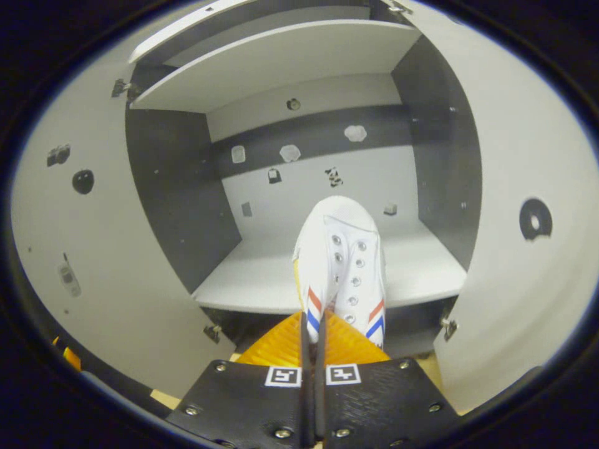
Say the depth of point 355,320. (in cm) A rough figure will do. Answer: Around 13 centimetres.
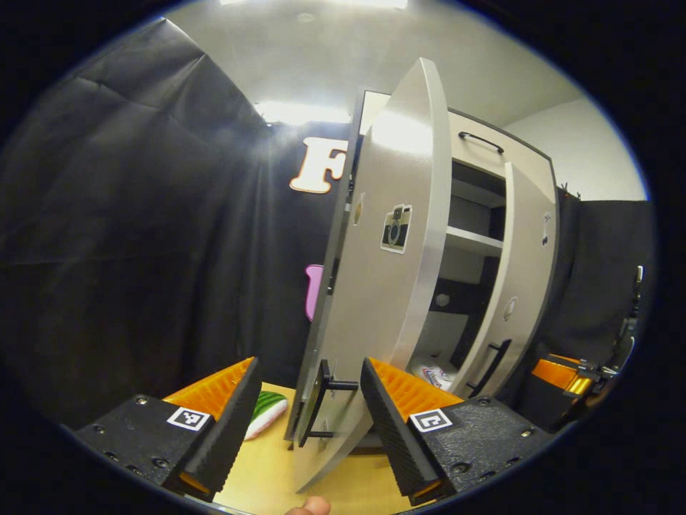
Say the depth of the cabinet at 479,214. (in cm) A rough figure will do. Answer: Around 63 centimetres.
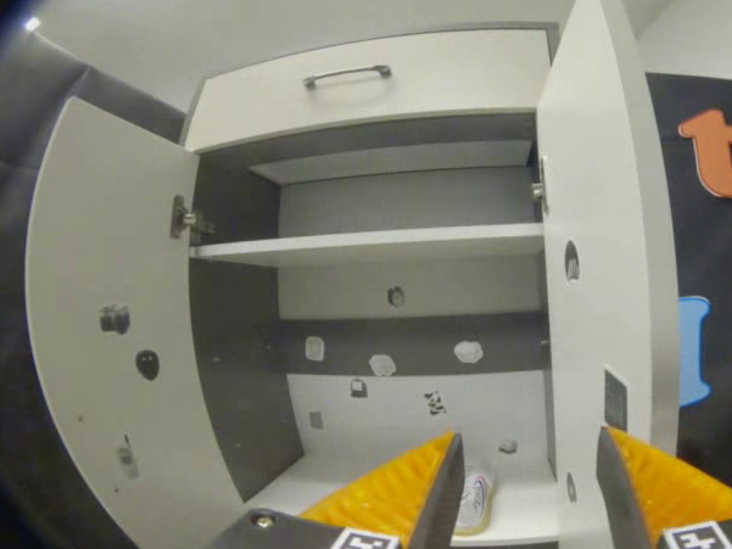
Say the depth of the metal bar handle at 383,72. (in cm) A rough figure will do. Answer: Around 43 centimetres.
